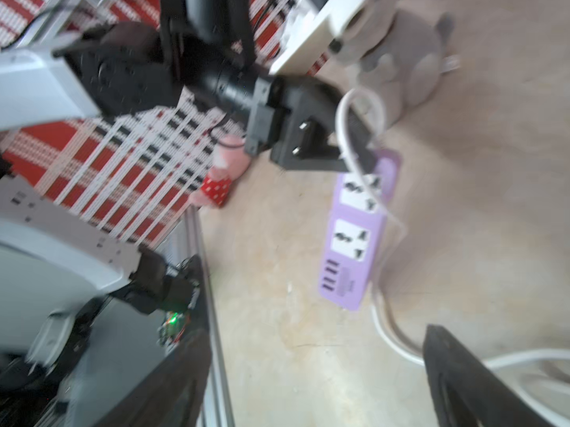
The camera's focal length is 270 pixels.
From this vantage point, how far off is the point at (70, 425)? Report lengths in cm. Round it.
68

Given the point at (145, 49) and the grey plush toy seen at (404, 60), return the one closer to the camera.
point at (145, 49)

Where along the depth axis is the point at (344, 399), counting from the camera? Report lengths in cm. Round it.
29

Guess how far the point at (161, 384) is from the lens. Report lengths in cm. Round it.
7

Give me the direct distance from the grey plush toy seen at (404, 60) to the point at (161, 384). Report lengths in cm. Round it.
42

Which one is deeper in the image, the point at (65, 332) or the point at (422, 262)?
point at (65, 332)

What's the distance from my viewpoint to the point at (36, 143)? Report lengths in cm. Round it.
63

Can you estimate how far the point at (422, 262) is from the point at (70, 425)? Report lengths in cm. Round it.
84

